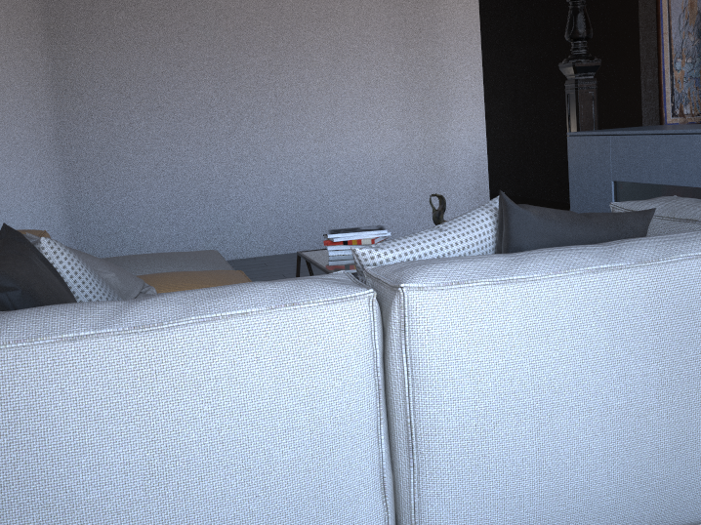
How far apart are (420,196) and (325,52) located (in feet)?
4.61

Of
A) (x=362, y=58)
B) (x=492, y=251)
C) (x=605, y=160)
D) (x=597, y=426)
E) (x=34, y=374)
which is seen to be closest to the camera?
(x=34, y=374)

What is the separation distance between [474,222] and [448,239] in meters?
0.11

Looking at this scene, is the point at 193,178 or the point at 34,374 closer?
the point at 34,374

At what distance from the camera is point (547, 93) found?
9.25m

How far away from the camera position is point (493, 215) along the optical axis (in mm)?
2166

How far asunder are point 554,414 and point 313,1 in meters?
5.53

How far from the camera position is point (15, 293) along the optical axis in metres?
2.05

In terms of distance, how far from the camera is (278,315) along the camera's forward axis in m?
1.66

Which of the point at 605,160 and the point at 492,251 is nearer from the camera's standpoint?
the point at 492,251

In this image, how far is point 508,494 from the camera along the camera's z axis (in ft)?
5.83

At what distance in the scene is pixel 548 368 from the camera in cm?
177

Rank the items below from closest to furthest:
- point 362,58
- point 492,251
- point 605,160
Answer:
1. point 492,251
2. point 605,160
3. point 362,58

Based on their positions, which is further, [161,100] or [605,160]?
[161,100]

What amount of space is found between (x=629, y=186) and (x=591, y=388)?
2999mm

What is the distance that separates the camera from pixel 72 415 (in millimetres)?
1556

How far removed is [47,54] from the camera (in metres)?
6.31

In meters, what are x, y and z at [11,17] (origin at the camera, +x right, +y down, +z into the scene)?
(-2.42, -1.75, 6.22)

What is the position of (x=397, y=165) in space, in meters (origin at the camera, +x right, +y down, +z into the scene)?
(0.39, -0.80, 7.07)

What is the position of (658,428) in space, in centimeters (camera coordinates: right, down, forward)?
(66, 35, 183)

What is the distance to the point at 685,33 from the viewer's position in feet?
24.6

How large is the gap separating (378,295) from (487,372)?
28cm

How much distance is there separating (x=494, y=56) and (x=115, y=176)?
5.58 metres
